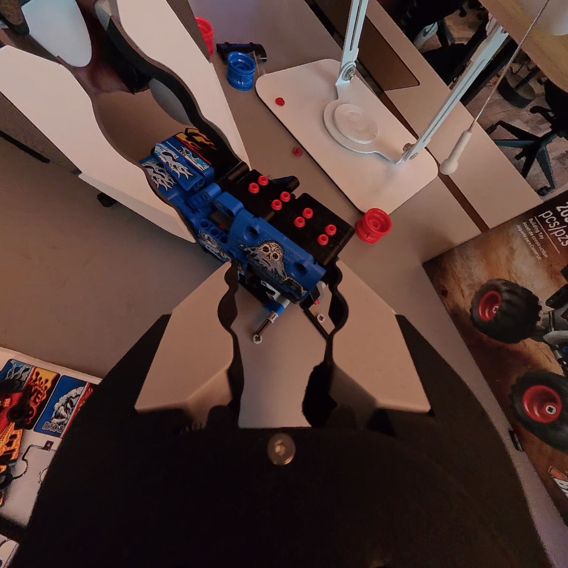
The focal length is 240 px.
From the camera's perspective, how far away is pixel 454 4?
4.294 feet

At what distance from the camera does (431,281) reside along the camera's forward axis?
0.849 ft

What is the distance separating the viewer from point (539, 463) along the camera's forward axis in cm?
21.2

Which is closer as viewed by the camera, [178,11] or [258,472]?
[258,472]

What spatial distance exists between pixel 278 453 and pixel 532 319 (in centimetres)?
24.1

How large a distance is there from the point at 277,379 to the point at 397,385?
13.3cm

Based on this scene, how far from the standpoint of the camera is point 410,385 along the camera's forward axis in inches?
2.61

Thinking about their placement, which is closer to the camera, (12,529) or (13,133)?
(13,133)

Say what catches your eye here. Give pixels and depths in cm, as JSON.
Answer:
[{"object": "grey-tipped axle", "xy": [273, 317], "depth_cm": 18.1}, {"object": "blue hub", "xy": [241, 70], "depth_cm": 25.9}]

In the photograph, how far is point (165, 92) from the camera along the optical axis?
0.141 meters

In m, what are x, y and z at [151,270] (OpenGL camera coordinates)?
(-0.104, 0.011, -0.186)

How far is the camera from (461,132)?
0.378m

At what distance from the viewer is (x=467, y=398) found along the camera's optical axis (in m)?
0.063

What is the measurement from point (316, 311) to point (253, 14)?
420mm

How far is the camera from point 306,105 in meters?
0.293

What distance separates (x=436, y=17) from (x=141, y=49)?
7.063 feet

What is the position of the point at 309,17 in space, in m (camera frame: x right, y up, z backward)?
(0.040, 0.409, -0.366)

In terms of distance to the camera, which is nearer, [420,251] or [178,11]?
[178,11]
